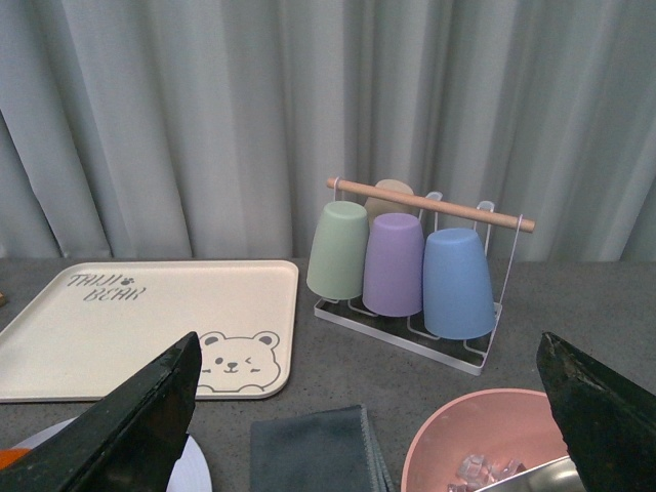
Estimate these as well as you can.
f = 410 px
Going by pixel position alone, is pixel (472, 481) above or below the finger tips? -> below
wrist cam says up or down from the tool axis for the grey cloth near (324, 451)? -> down
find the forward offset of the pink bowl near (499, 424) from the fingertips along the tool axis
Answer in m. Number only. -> 0.146
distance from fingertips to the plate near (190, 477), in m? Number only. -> 0.323
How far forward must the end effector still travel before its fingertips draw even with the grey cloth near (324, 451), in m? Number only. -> 0.158
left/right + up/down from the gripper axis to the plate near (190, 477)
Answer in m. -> 0.126 to the left, then 0.270 down
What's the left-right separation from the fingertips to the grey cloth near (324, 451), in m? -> 0.012 to the left
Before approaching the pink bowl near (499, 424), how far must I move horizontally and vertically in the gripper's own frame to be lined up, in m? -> 0.135 to the right, then 0.226 down
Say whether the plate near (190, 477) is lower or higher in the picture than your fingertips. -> lower
